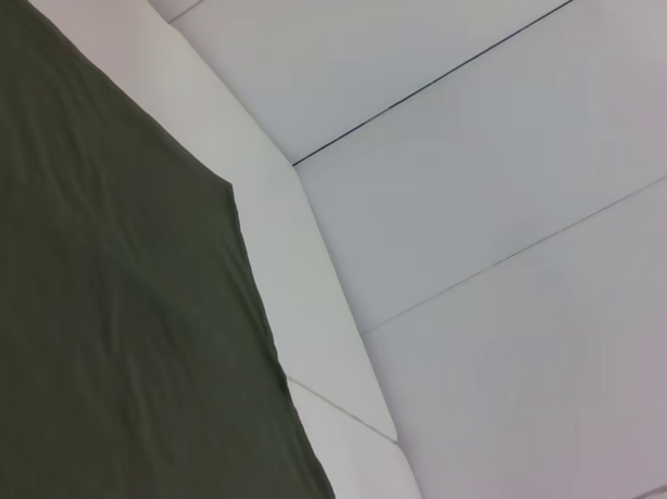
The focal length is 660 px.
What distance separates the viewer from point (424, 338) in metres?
1.06

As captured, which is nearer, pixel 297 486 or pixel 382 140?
pixel 297 486

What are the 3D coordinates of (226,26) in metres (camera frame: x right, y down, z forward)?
(-0.164, -0.342, 1.020)

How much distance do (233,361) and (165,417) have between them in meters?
0.14

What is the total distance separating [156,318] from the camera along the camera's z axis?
486mm

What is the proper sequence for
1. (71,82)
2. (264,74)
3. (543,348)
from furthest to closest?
(264,74) → (543,348) → (71,82)

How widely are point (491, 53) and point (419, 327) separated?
0.53 m

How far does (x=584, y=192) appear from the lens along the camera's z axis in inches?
41.19

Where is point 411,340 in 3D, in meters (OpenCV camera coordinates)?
(0.125, 0.146, 1.064)

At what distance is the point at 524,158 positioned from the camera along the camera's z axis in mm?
1112

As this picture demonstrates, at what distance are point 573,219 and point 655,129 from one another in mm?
189

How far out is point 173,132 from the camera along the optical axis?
734 mm

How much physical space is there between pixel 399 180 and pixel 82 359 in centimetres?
87.9

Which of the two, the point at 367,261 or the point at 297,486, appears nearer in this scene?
the point at 297,486

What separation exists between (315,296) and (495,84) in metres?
0.54

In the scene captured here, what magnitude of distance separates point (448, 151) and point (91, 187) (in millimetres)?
795

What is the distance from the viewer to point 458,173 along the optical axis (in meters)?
1.15

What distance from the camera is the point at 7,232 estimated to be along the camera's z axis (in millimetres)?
379

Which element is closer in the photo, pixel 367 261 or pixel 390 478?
pixel 390 478

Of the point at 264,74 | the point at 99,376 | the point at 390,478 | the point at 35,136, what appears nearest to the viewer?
the point at 99,376

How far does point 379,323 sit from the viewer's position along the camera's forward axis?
1101 millimetres

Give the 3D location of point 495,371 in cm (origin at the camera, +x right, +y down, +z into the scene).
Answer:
(24.0, 18.1, 98.6)

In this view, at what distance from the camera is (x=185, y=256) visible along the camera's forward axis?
23.04 inches
